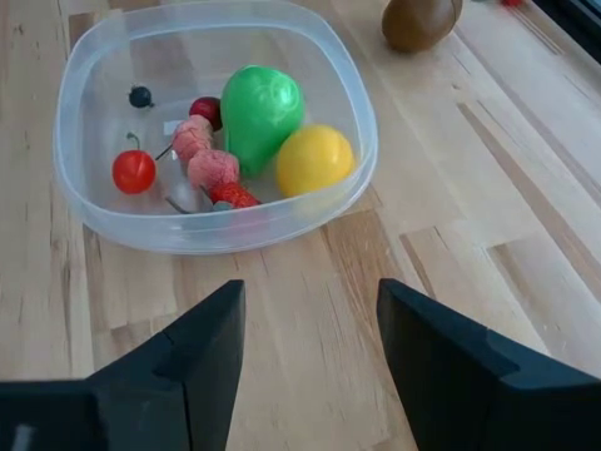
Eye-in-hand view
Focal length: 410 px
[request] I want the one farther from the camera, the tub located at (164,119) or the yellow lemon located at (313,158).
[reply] The tub.
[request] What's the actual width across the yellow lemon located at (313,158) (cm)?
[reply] About 4 cm.
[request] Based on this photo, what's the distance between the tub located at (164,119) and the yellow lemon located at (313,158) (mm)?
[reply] About 118 mm.
